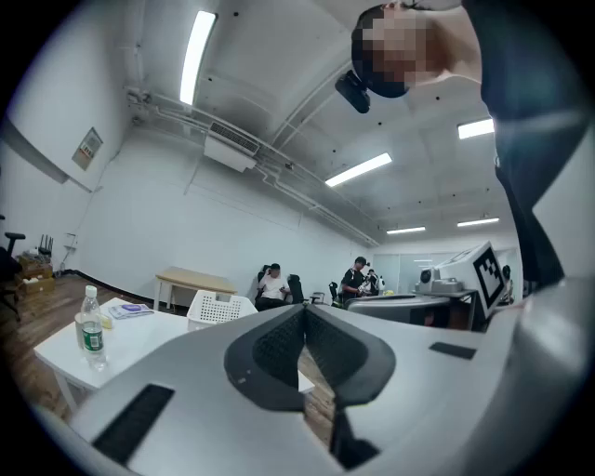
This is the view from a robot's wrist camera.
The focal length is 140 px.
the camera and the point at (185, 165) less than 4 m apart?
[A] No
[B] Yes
[B]
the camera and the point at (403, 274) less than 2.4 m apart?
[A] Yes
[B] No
[B]
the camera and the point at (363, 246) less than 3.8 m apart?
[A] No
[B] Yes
[A]
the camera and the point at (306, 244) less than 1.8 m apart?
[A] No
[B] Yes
[A]
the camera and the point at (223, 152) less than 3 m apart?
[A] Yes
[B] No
[A]
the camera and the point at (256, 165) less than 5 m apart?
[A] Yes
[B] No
[A]
